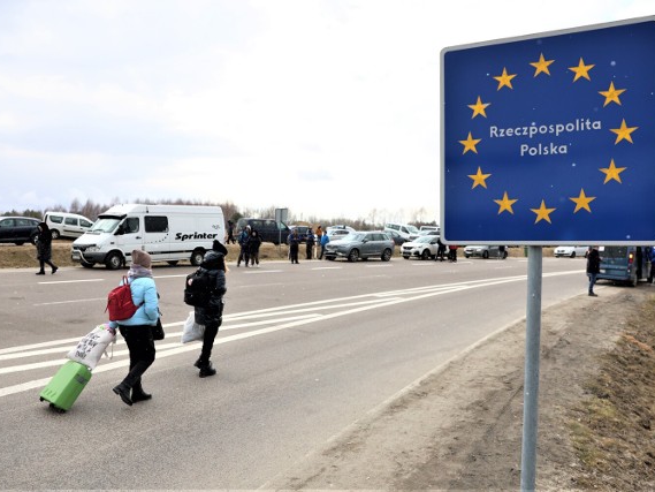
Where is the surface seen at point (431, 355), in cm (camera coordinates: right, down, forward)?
(168, 177, 911)

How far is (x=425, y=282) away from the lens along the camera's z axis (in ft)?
71.8

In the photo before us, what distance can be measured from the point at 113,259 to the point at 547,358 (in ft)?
60.9

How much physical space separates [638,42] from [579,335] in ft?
31.7

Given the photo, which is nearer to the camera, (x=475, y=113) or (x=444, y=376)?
(x=475, y=113)

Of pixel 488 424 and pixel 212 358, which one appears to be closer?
pixel 488 424

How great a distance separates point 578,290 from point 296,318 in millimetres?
12642

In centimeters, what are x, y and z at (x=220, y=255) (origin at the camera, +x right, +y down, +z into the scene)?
(-143, 12, 749)

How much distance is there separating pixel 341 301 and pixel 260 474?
37.0 feet

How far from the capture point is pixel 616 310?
15.3 metres

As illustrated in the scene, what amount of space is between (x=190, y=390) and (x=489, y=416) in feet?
11.5

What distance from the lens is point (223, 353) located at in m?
8.93

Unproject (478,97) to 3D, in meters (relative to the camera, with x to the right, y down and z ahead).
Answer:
(0.67, -0.66, 2.49)

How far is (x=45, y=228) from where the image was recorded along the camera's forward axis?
64.6 ft

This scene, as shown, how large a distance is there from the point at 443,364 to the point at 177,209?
19.0 m

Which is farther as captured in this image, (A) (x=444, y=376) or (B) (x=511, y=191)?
(A) (x=444, y=376)

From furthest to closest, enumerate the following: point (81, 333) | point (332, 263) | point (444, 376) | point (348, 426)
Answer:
point (332, 263), point (81, 333), point (444, 376), point (348, 426)

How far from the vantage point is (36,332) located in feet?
33.4

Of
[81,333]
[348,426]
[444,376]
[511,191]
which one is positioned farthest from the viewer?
[81,333]

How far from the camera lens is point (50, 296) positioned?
14598mm

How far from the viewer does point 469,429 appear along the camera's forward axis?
5324 millimetres

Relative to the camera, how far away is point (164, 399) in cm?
644

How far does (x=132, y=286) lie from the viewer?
627 cm
